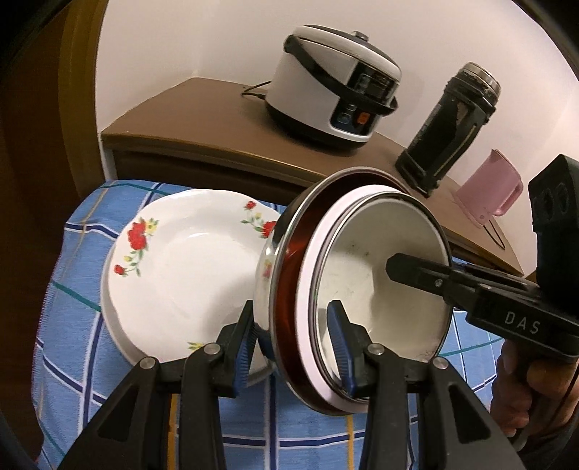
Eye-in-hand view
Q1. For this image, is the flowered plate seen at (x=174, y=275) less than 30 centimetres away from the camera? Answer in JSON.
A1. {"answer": true}

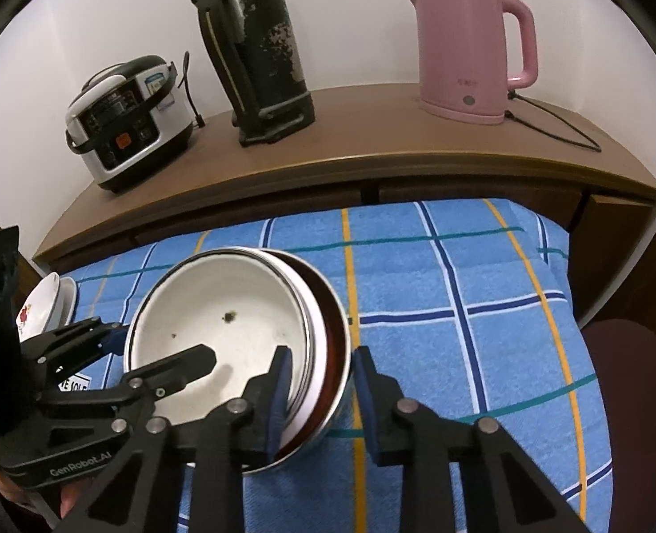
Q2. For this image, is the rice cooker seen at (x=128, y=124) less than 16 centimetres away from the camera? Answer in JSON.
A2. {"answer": false}

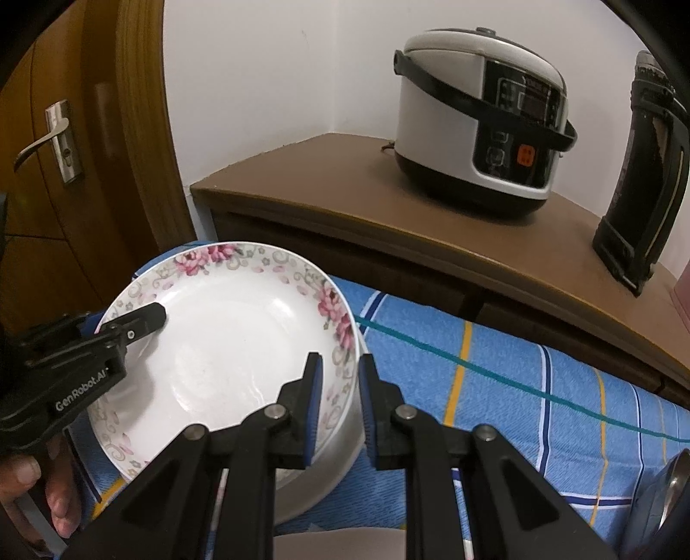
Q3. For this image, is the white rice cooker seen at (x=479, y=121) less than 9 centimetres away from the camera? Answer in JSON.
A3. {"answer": false}

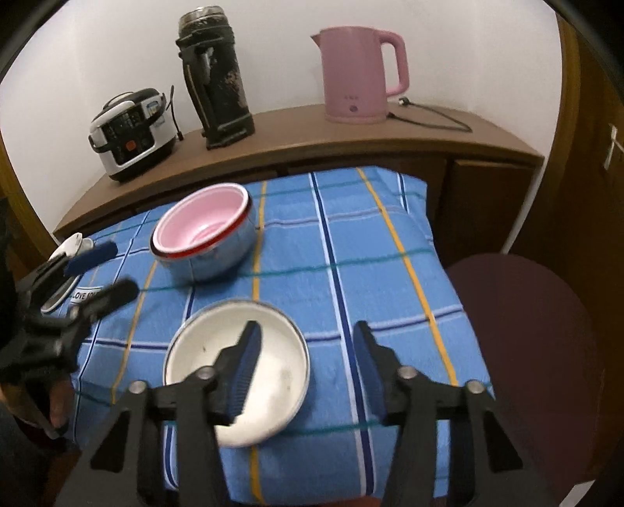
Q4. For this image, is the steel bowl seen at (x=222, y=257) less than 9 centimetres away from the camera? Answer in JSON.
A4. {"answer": false}

